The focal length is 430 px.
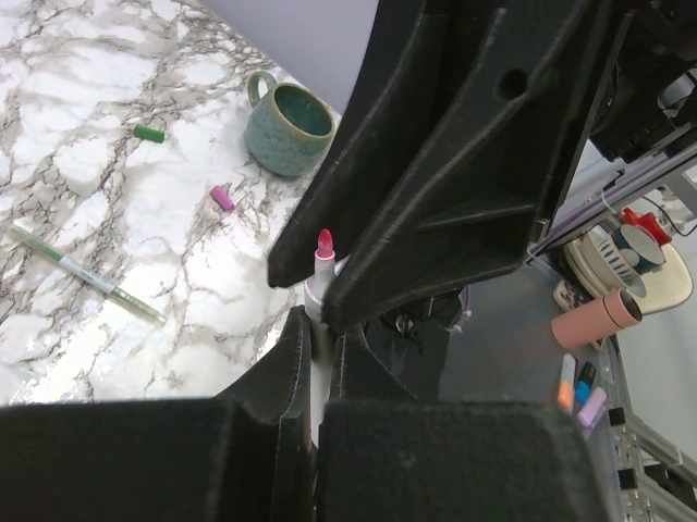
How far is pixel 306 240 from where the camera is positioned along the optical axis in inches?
5.09

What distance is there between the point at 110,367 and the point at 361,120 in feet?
1.072

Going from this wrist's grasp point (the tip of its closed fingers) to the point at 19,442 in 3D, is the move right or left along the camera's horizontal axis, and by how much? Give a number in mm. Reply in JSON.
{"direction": "left", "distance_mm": 19}

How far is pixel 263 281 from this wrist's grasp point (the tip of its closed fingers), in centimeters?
34.6

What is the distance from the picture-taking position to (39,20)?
48.3 cm

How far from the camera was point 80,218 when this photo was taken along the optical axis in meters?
0.398

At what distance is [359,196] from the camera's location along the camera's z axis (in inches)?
5.50

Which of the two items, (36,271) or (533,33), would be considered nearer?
(533,33)

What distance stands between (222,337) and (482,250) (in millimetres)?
330

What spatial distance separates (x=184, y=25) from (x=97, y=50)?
6.36 inches

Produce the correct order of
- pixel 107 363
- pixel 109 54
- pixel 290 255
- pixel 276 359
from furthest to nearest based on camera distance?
pixel 109 54 → pixel 107 363 → pixel 290 255 → pixel 276 359

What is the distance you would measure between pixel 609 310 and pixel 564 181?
676mm

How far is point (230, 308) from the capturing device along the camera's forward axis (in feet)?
1.451

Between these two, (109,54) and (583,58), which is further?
(109,54)

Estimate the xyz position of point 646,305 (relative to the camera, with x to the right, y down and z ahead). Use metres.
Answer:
(0.643, 0.085, 0.921)

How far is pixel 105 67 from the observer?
0.502 meters

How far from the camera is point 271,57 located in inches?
29.63

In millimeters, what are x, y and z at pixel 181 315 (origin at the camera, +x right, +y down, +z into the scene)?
(-163, 48, 408)

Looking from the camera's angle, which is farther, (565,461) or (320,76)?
(320,76)

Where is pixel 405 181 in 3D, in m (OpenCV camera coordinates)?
(0.015, -0.023, 0.116)

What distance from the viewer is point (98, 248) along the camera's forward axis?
1.294ft

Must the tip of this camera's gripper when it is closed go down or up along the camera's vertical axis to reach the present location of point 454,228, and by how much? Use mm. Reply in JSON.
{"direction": "up", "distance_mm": 31}

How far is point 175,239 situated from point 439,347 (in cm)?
36.7

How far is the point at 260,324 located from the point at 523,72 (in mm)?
388

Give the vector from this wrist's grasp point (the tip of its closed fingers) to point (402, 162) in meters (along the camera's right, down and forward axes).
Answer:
(0.024, -0.055, 0.002)

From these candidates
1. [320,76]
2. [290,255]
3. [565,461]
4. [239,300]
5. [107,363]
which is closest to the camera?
[565,461]

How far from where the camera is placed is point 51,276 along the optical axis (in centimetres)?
36.0
